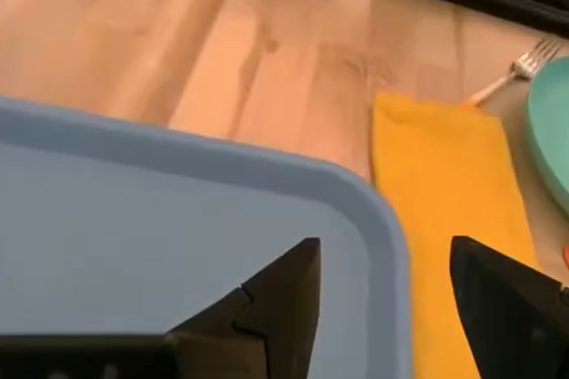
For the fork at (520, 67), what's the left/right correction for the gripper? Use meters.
Right 0.175 m
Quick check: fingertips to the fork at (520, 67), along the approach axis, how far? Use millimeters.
Approximately 349 mm
